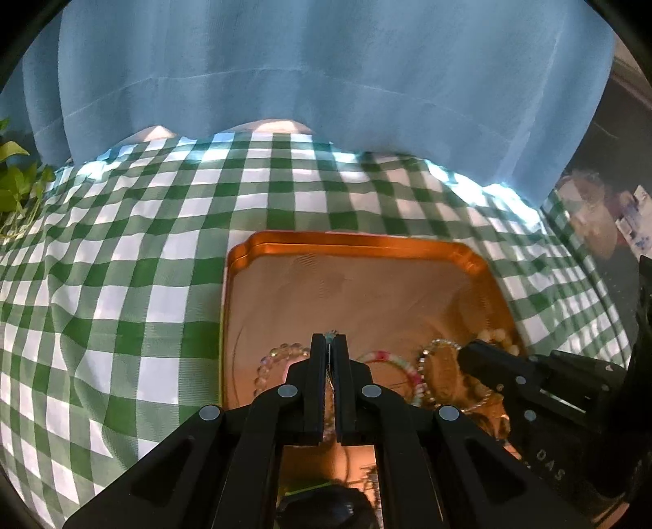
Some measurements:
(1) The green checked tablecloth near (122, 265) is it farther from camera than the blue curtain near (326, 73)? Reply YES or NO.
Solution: NO.
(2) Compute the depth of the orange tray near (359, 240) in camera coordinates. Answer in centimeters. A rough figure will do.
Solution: 22 centimeters.
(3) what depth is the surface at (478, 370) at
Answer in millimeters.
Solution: 127 millimeters.
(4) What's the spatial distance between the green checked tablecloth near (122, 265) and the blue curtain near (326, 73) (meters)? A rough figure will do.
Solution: 0.31 meters.
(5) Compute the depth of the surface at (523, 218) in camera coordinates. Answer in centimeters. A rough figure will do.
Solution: 36 centimeters.
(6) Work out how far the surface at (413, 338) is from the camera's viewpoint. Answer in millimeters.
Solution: 186 millimeters.
